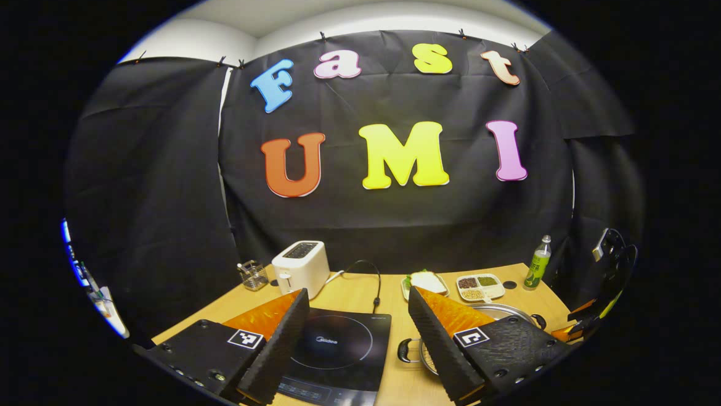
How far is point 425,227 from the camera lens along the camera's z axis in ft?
2.341

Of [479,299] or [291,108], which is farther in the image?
[291,108]

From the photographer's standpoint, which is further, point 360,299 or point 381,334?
point 360,299

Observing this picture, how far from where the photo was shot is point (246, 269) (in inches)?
21.46

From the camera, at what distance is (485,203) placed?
2.169 ft

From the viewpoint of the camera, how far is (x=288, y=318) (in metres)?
0.095

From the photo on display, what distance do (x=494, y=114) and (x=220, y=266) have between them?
1.466m

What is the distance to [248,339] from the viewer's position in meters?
0.060

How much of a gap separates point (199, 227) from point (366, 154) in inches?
32.40

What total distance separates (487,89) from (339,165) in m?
0.767

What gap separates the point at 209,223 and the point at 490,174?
1.233m

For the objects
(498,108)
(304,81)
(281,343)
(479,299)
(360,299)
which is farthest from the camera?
(304,81)

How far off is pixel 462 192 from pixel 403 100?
47.1 centimetres

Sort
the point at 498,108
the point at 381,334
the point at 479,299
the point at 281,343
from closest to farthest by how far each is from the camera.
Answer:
1. the point at 281,343
2. the point at 381,334
3. the point at 479,299
4. the point at 498,108

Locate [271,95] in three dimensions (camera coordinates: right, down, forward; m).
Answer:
(-0.428, -0.585, 0.747)

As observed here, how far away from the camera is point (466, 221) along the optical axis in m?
0.685

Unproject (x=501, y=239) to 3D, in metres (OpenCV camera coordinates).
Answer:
(0.586, 0.167, 0.657)

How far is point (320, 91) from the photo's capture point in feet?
2.357

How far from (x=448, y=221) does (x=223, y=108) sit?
4.210 ft

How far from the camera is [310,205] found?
30.42 inches

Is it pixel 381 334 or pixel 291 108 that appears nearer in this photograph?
pixel 381 334

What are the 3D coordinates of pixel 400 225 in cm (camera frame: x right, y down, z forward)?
(15.0, 9.6, 72.9)

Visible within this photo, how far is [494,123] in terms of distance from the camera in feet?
1.991
